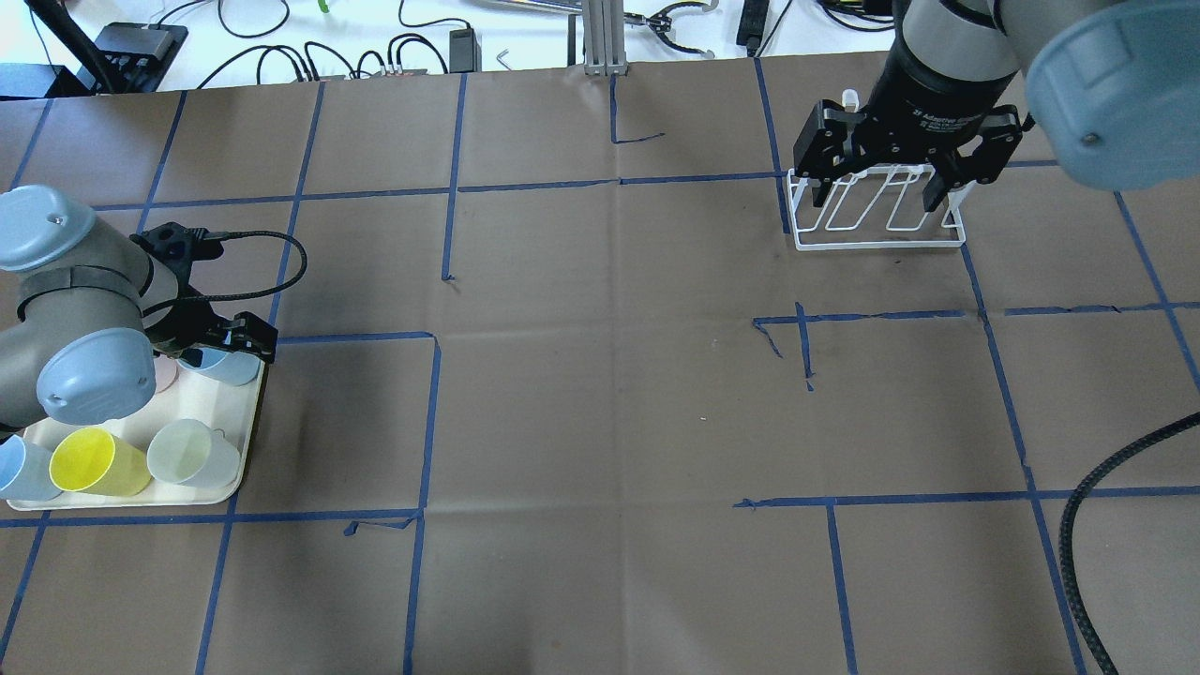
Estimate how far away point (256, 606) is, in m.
0.765
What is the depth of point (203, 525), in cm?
80.3
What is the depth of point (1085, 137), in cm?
25.6
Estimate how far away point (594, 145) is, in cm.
101.2
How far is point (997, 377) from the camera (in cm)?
82.9
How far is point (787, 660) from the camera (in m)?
0.712
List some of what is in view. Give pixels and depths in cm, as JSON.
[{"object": "yellow plastic cup", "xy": [87, 458], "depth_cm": 80.1}, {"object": "black braided cable", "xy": [1095, 480], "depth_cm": 33.6}, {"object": "white wire cup rack", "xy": [877, 208], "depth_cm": 93.5}, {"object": "aluminium frame post", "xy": [604, 52], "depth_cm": 102.9}]
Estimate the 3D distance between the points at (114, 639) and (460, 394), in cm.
47.8
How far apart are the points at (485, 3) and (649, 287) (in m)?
0.736
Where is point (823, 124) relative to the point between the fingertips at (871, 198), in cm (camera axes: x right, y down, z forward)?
-7.1, -3.4, -9.0
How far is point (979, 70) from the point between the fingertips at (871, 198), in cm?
18.7
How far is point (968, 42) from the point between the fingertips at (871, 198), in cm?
20.4
